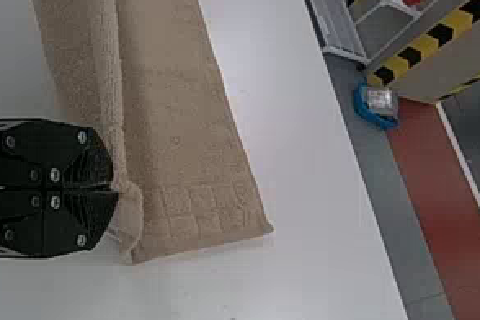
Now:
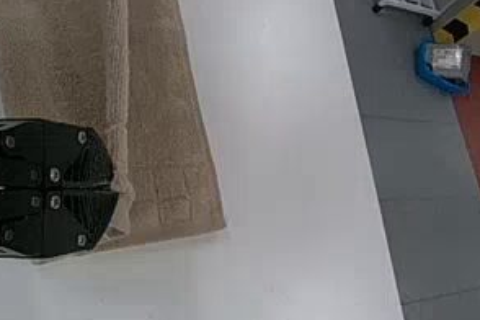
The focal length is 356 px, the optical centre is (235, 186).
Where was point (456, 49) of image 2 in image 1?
[386, 91]
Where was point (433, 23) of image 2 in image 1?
[365, 69]
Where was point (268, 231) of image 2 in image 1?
[300, 235]
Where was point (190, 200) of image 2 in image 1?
[241, 209]
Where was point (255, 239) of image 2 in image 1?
[292, 241]
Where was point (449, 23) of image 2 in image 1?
[379, 69]
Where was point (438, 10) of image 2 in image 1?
[368, 58]
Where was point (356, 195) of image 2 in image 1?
[358, 205]
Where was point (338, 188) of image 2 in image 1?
[345, 200]
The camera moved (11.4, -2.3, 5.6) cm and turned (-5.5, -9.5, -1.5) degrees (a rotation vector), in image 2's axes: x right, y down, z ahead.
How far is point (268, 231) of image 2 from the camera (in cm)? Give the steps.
In image 1: (300, 235)
Lens distortion: small
Corrected for the turn = (300, 235) rotated by (5.5, 9.5, 1.5) degrees = (362, 204)
Shift in x = 362 - 268 = 94 px
Pixels from centre = 362 - 235 = 127 px
Depth = (focal length * move right - pixels from centre * move ahead) / shift = (356 * 11.4 - 127 * 5.6) / 94 = (4058.4 - 711.2) / 94 = 3347.2 / 94 = 35.6 cm
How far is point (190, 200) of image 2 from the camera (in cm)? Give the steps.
In image 1: (241, 209)
Lens distortion: small
Corrected for the turn = (241, 209) rotated by (5.5, 9.5, 1.5) degrees = (301, 176)
Shift in x = 301 - 190 = 111 px
Pixels from centre = 301 - 235 = 66 px
Depth = (focal length * move right - pixels from centre * move ahead) / shift = (356 * 11.4 - 66 * 5.6) / 111 = (4058.4 - 369.6) / 111 = 3688.8 / 111 = 33.2 cm
